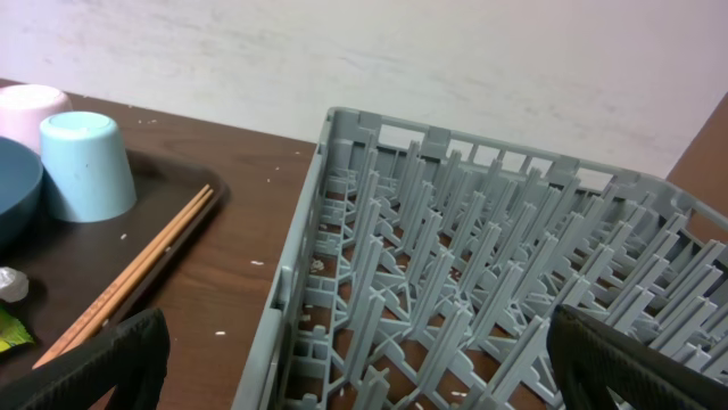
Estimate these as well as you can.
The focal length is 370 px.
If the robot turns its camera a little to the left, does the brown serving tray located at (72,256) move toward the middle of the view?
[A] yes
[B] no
[A] yes
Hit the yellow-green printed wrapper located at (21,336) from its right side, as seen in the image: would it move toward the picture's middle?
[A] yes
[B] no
[B] no
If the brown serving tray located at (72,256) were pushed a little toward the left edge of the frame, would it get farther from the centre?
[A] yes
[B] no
[A] yes
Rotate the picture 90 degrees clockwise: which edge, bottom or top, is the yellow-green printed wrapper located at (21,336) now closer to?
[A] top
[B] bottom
[A] top
